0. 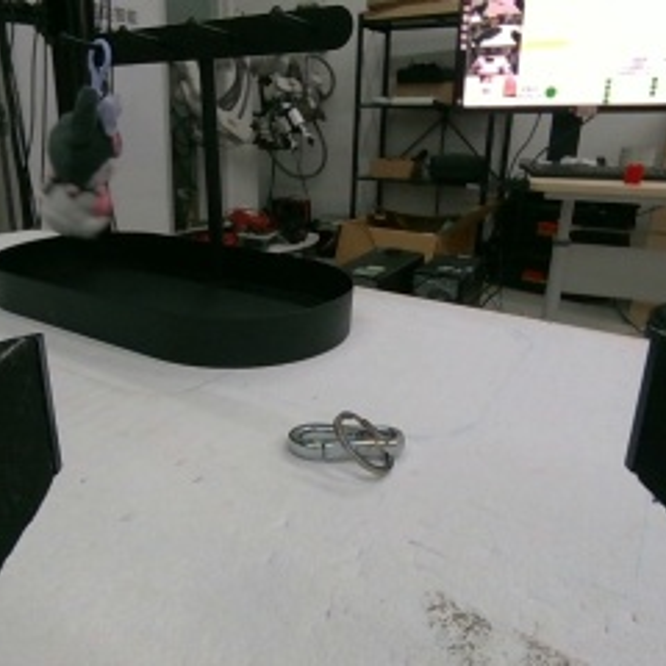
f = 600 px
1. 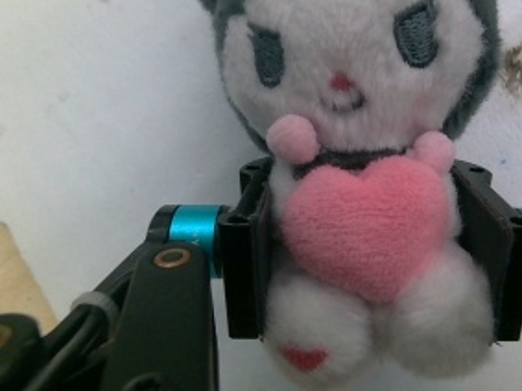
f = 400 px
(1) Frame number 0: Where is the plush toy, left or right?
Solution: Left.
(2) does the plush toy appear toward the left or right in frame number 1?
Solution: Right.
